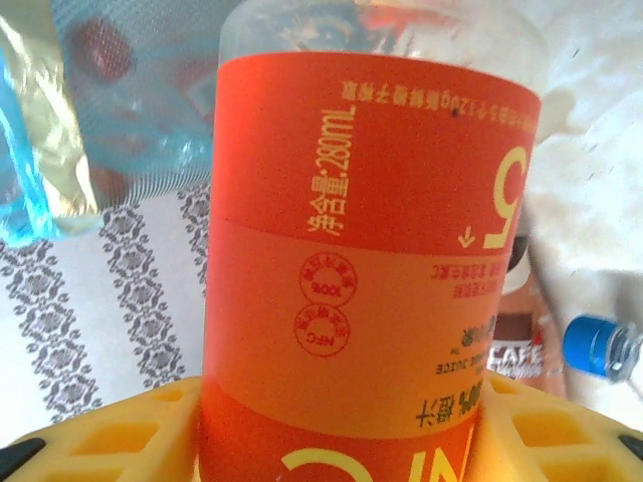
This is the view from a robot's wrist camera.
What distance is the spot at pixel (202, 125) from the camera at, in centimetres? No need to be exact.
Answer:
25 centimetres
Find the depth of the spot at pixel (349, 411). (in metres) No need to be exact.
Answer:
0.06 metres
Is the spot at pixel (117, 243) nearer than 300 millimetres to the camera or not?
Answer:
No
